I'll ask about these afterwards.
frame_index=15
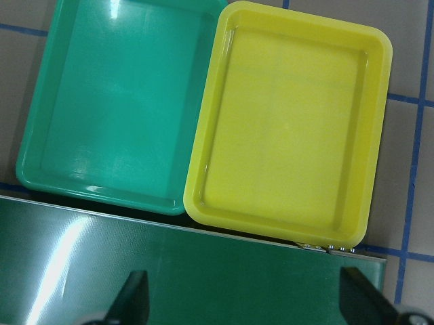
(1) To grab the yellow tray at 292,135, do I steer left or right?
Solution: right
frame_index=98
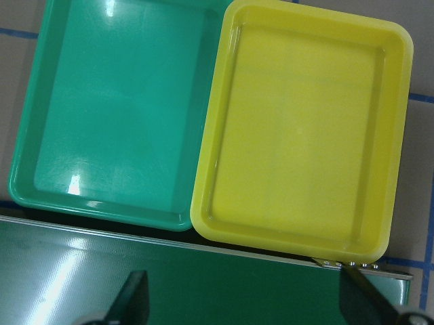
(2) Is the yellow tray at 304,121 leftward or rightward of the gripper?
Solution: right
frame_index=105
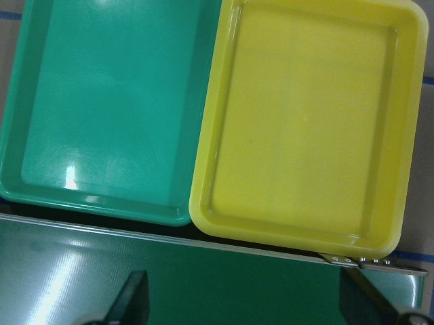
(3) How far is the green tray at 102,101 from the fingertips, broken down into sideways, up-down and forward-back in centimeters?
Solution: 16.2 to the left, 10.8 up and 25.7 forward
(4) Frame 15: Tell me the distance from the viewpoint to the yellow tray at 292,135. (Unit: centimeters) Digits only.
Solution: 47.7
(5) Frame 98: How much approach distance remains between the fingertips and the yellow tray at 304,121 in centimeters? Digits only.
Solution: 29.4
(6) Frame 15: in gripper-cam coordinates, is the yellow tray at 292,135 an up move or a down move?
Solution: up
